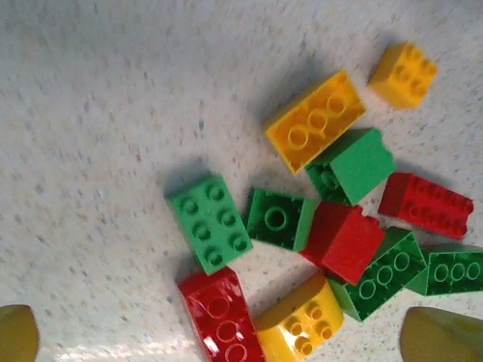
In a left-right mirrored copy of the photo, which side of the red brick at [223, 329] is the domed yellow brick at [301, 320] on, left or right?
Answer: left
If I draw an arrow from the domed yellow brick at [301, 320] to the gripper, does it point left or right?
Answer: left
